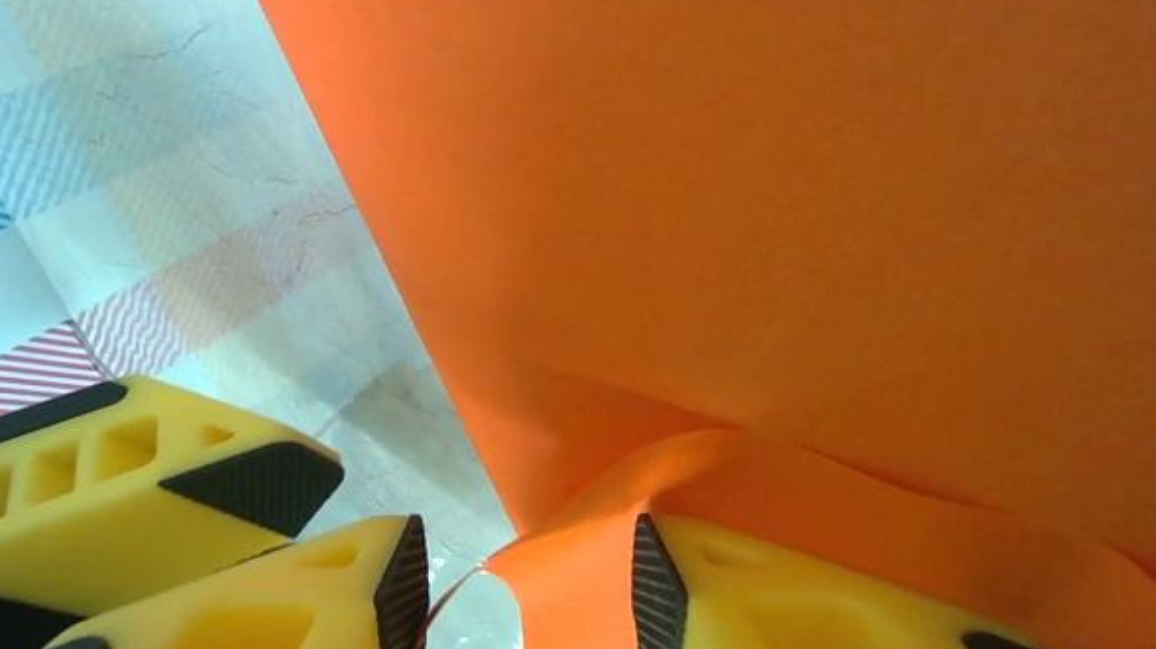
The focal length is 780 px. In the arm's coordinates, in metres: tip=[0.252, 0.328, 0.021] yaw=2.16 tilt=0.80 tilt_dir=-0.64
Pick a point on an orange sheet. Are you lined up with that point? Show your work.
Orange sheet: pixel (734, 111)
Going straight down, the gripper lands at: (558, 525)
Gap right in the image: about 0.010 m
Gap up in the image: about 0.058 m
Image right, in the arm's axes = (cos(yaw), sin(yaw)) = (cos(2.16), sin(2.16)) = (-0.556, 0.831)
Image up, in the arm's axes = (-sin(yaw), cos(yaw)) = (-0.831, -0.556)
Move = gap right * image right + gap up * image up = 0.010 * (-0.556, 0.831) + 0.058 * (-0.831, -0.556) = (-0.054, -0.024) m
New position = tip + move = (0.252, 0.328) + (-0.054, -0.024) = (0.198, 0.304) m
Distance to move = sqrt((-0.054)^2 + (-0.024)^2) = 0.059 m
Lined up (within 0.02 m)? 0.059 >= 0.02, so no
